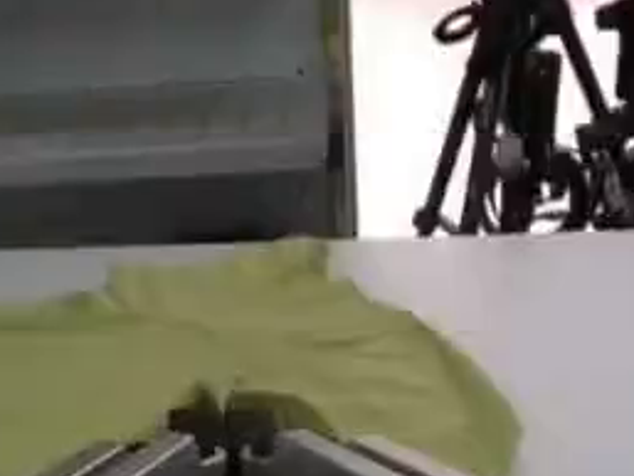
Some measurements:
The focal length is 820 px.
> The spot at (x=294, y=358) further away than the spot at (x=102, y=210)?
nope
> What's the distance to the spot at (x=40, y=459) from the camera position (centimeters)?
36.0cm or so.
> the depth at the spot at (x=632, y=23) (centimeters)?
Roughly 109.1cm.
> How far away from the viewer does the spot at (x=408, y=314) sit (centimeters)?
Roughly 46.5cm.
